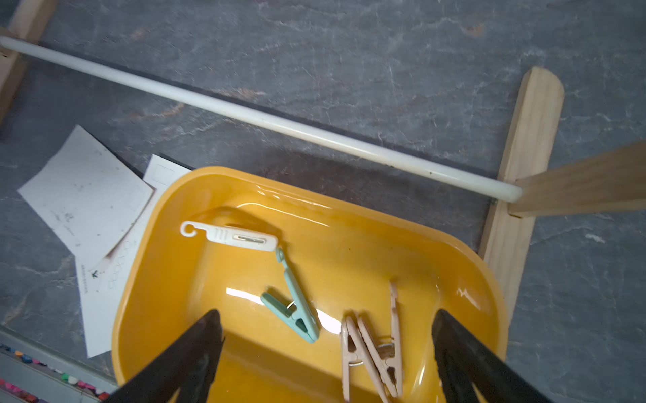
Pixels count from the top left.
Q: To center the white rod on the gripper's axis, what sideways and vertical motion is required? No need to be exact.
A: right by 14 cm, then up by 1 cm
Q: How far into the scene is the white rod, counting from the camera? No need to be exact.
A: 18 cm
